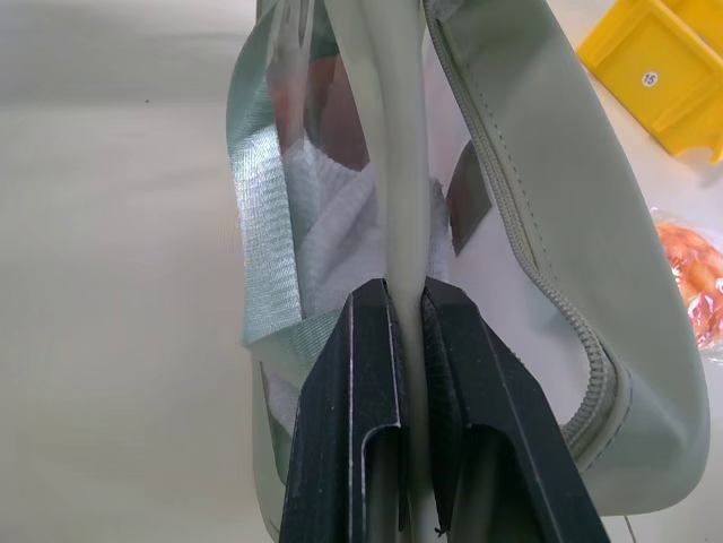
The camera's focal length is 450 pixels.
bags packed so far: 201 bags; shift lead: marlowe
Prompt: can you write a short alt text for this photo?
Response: a dark robot gripper holds the handle of a pale green bag on a light tabletop.

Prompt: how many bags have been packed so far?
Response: 201 bags have been packed so far.

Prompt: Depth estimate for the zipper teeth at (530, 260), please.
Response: Estimated at 10.0 cm.

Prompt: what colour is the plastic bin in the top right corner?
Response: the bin is yellow.

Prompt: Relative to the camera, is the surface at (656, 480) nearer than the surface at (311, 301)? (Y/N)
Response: Y

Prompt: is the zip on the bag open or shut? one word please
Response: open

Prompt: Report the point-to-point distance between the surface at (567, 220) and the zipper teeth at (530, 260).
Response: Around 1.4 cm, point to point.

